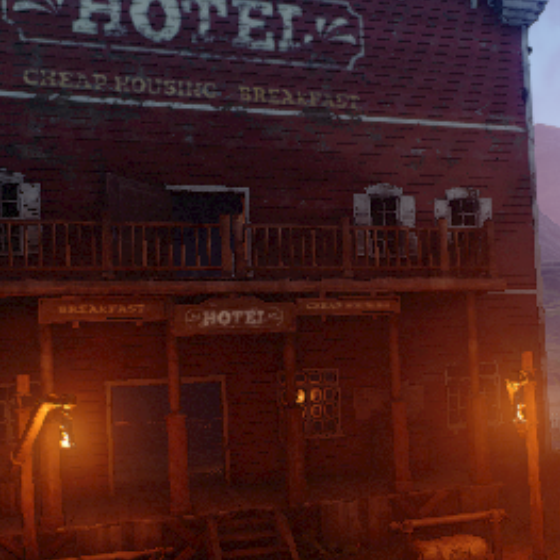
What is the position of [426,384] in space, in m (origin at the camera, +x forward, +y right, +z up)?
(15.35, 3.43, -2.45)

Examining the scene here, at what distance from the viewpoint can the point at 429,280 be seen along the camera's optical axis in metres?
12.2

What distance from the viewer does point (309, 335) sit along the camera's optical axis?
15.0 meters

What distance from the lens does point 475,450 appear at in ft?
40.7

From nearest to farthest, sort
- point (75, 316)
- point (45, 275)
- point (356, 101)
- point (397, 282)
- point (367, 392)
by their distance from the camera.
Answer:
point (75, 316) → point (397, 282) → point (45, 275) → point (367, 392) → point (356, 101)

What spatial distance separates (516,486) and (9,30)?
1472 cm

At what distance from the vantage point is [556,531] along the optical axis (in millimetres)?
11796

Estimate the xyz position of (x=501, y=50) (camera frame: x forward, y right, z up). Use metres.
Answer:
(17.10, 5.49, 5.54)

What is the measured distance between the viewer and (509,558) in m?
10.5

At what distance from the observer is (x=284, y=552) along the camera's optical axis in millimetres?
10304

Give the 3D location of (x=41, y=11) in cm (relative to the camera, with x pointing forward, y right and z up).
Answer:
(1485, -468, 524)

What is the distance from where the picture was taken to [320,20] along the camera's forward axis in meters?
16.2

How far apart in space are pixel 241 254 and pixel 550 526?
768 cm

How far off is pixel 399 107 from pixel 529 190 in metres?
3.81

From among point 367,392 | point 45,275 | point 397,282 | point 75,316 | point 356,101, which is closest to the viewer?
point 75,316

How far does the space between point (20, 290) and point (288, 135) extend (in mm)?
7188

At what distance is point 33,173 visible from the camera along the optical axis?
14.3 meters

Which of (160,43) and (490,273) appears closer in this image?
(490,273)

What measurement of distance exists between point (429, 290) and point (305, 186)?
177 inches

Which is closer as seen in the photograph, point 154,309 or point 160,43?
point 154,309

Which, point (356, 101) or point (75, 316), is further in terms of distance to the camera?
point (356, 101)

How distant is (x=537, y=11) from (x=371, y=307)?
32.7 feet

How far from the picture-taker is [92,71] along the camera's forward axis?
586 inches
